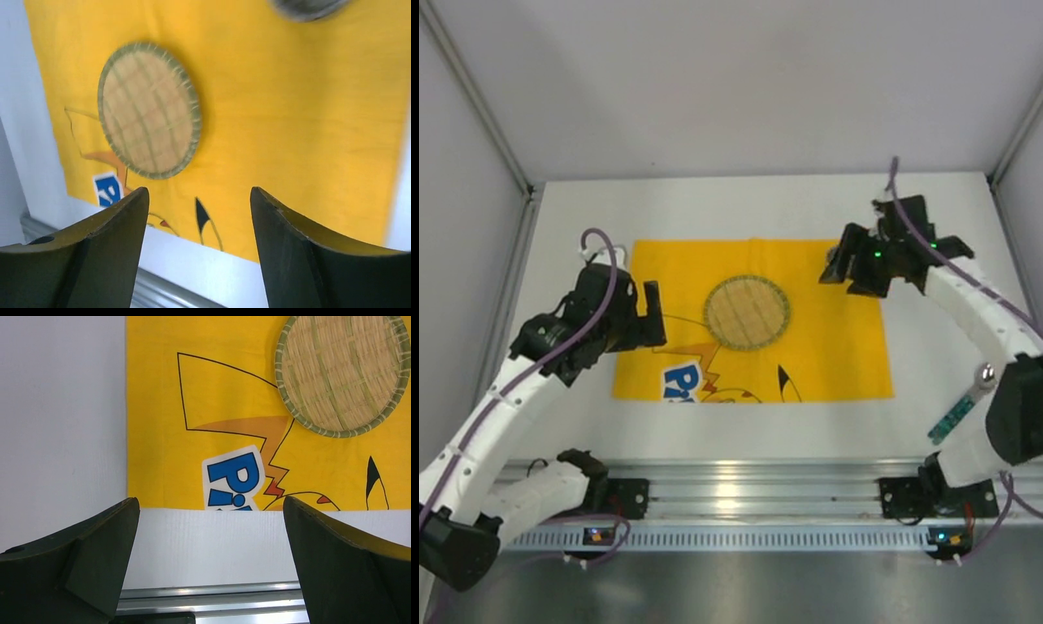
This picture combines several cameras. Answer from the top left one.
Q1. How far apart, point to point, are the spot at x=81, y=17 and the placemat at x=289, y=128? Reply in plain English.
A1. A string stretched from the spot at x=81, y=17 to the placemat at x=289, y=128 would measure 33.2 centimeters.

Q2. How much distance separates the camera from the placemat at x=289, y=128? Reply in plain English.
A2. From the viewpoint of this photo, the placemat at x=289, y=128 is 25.5 centimeters away.

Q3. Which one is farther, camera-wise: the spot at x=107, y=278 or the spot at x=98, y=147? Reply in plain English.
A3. Out of the spot at x=107, y=278 and the spot at x=98, y=147, the one further from the camera is the spot at x=98, y=147.

